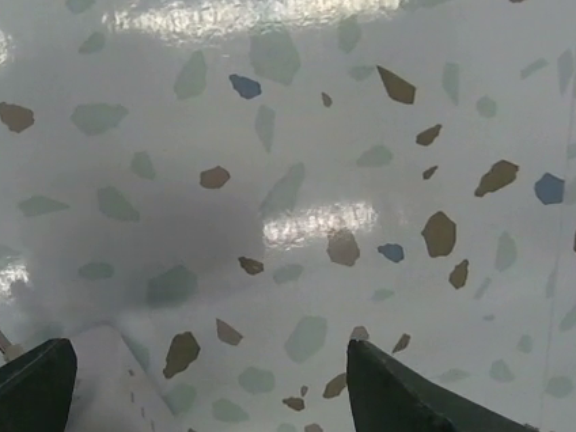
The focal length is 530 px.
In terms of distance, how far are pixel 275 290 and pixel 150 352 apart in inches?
2.07

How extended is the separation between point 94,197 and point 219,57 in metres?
0.061

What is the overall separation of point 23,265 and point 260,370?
97mm

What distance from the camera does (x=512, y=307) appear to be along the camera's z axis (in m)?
0.234

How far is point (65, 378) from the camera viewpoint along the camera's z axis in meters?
0.130

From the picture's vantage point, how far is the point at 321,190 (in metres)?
0.195

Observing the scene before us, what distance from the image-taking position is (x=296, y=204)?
0.193 meters

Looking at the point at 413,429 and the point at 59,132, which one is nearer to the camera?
the point at 413,429

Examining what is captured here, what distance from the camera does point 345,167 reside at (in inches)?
7.68

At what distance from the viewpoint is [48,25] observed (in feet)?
0.512

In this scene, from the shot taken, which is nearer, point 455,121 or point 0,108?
point 0,108

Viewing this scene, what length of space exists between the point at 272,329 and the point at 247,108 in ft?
0.274

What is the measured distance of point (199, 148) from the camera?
0.178m

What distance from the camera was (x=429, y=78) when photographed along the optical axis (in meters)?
0.196

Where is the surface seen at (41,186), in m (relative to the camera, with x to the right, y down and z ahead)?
(-0.080, -0.010, 0.166)

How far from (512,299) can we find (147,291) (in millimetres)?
154

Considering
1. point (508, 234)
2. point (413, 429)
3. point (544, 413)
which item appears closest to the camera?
point (413, 429)

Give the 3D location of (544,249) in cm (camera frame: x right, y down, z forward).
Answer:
(10.6, 1.4, 23.0)

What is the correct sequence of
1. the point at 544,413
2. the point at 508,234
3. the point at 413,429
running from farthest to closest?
the point at 544,413
the point at 508,234
the point at 413,429

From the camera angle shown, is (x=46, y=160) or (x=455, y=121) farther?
(x=455, y=121)

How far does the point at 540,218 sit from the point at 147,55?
0.543 ft

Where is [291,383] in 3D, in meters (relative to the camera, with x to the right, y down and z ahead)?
(0.001, 0.068, 0.212)

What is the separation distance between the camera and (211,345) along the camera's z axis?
19.8cm
